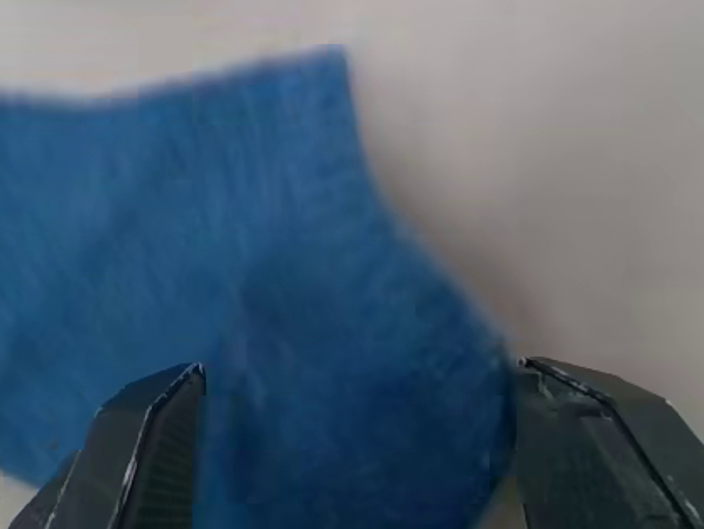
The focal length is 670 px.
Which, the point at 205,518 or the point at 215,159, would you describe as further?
the point at 215,159

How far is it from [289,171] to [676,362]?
6.8 centimetres

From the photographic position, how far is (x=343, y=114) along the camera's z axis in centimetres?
12.4

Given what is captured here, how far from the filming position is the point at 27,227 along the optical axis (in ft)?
0.403

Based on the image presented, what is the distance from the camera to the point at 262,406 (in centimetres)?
10.1

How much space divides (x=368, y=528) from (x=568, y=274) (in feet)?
0.162

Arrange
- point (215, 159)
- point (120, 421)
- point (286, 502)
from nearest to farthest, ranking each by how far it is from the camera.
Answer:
point (120, 421) → point (286, 502) → point (215, 159)

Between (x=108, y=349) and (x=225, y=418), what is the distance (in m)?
0.027

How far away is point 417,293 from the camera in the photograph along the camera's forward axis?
4.12 inches

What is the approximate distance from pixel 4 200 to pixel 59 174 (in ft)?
0.041

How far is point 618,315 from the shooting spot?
10.3 centimetres

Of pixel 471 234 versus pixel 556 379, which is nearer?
pixel 556 379

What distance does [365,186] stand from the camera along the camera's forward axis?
116 millimetres

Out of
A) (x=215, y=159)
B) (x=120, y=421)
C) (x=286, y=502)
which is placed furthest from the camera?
(x=215, y=159)

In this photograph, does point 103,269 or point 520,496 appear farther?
point 103,269

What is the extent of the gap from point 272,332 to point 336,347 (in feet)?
0.036

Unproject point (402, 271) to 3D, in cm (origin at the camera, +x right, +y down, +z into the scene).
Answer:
(0.8, 0.1, 10.7)

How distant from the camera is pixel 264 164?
0.119m

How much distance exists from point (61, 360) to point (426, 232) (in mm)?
67

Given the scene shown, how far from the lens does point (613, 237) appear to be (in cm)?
11.0

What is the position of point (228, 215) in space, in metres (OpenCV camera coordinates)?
(-0.022, -0.009, 0.116)

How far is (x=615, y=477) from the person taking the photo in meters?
0.067

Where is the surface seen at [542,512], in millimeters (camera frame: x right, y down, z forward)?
(23, 30, 81)
